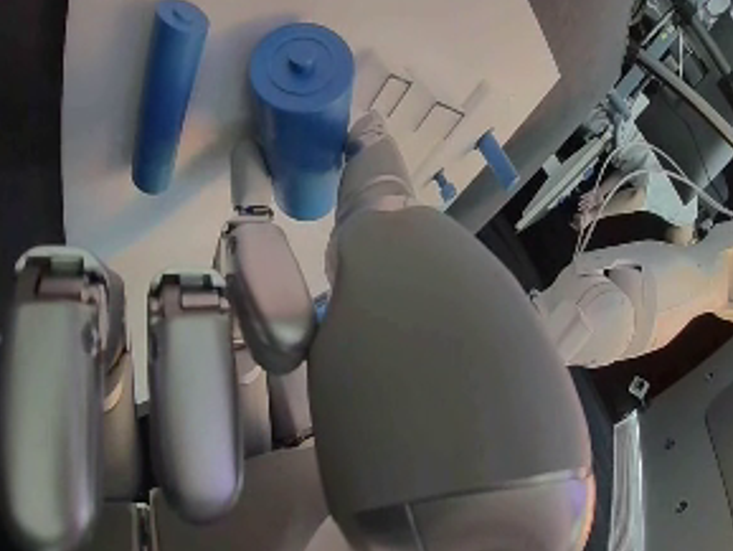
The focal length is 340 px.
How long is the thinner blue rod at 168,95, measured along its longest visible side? about 48 millimeters
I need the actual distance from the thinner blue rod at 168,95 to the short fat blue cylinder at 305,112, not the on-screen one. about 38 millimeters
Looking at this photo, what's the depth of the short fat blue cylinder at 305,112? about 93 millimeters
